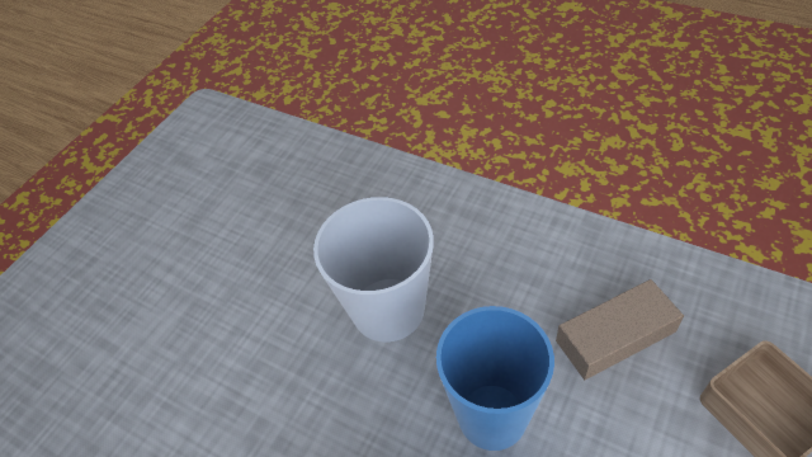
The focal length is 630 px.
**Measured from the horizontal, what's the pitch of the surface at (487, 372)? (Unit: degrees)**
approximately 83°

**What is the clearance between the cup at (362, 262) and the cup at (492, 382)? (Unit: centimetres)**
approximately 4.4 centimeters

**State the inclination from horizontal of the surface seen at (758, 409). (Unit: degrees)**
approximately 0°

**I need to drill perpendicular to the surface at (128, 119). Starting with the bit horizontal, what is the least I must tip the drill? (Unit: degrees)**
approximately 90°

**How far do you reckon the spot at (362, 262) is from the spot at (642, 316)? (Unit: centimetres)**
approximately 22.2 centimeters

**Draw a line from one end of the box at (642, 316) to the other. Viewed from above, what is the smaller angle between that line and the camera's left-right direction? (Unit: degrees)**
approximately 26°

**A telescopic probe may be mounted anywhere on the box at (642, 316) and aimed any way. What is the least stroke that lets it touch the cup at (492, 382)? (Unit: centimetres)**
approximately 4.6 centimeters

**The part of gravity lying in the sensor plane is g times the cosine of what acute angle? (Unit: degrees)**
approximately 52°

